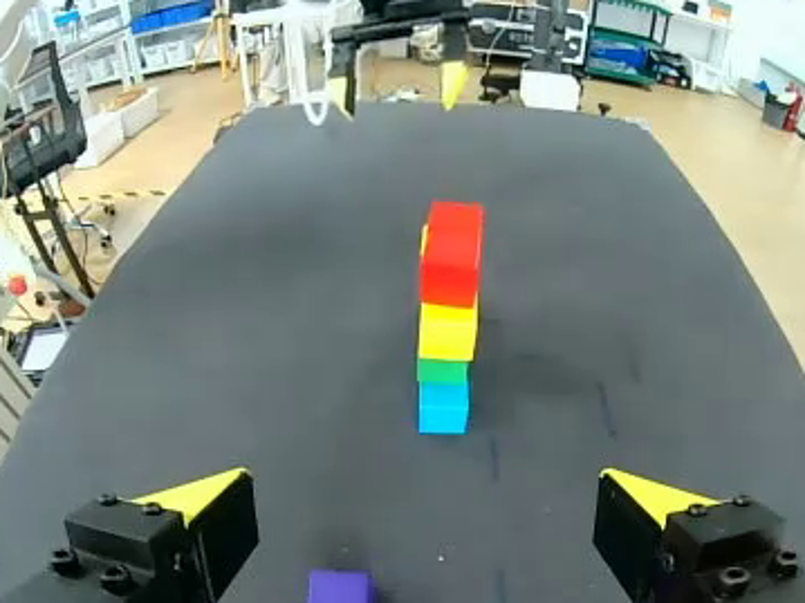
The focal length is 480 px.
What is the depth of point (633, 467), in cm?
28.3
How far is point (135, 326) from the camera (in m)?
0.363
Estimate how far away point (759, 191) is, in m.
2.243
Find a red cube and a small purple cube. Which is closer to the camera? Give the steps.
Red cube: pixel (451, 261), depth ~ 24.2 cm
Small purple cube: pixel (341, 595), depth ~ 19.8 cm
Compare the depths: 19.8 < 24.2
Closer to the camera: small purple cube
